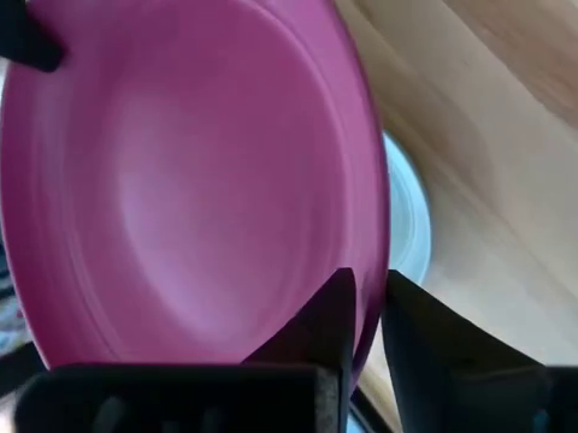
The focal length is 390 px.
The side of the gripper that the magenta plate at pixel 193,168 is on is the left.
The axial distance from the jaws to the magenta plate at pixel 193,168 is 60 mm.
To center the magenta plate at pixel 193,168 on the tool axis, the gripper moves 69 mm to the left and 20 mm up.
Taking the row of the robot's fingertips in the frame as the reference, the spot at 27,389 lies below it.
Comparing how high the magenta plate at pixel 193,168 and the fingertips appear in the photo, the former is higher.
